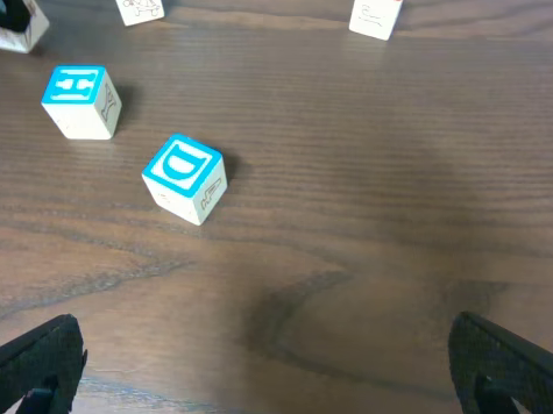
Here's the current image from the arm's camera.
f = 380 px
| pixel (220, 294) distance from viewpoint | 7 inches |
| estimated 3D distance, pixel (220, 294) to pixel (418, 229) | 4 inches |
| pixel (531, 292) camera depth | 7 inches |
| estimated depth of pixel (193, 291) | 7 inches |
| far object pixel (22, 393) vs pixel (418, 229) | Pixel (418, 229) |
